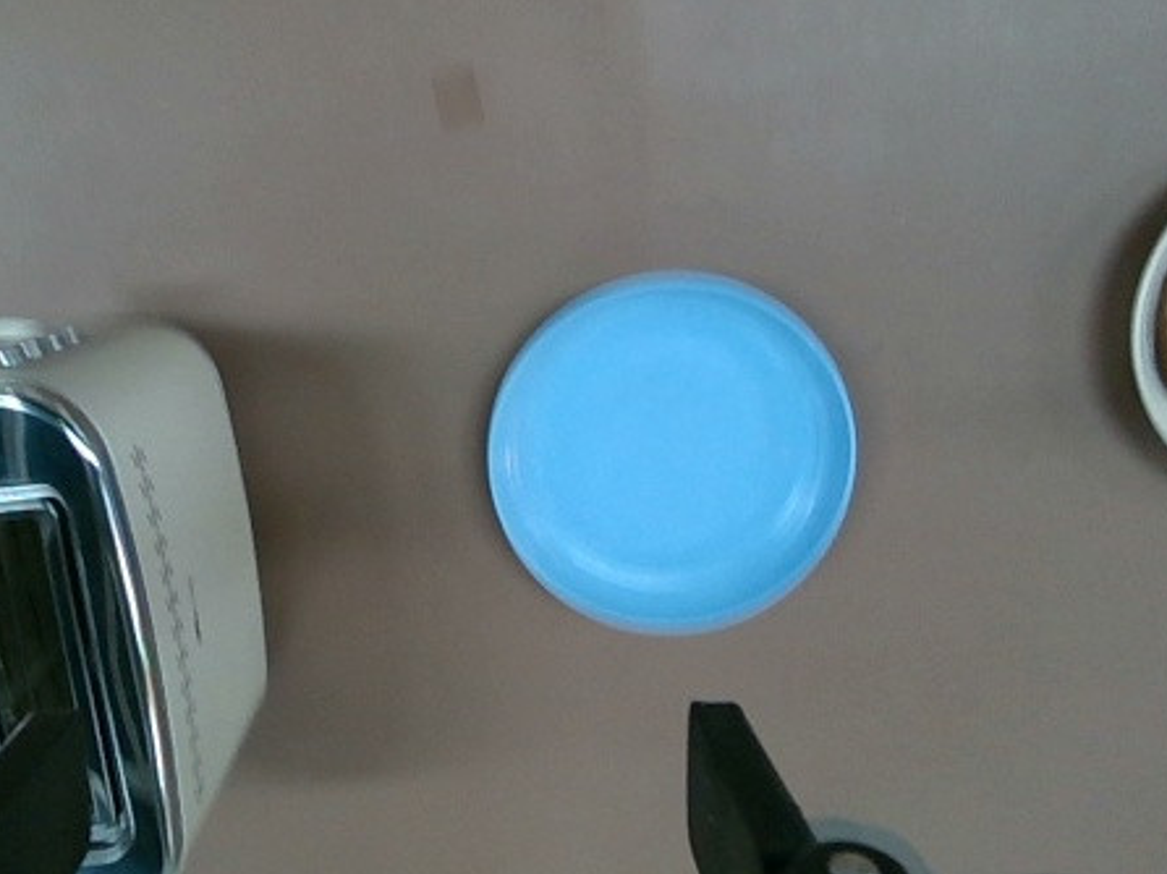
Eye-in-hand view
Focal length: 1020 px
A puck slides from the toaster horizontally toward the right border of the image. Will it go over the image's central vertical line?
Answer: Yes.
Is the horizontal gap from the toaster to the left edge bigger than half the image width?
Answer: No.
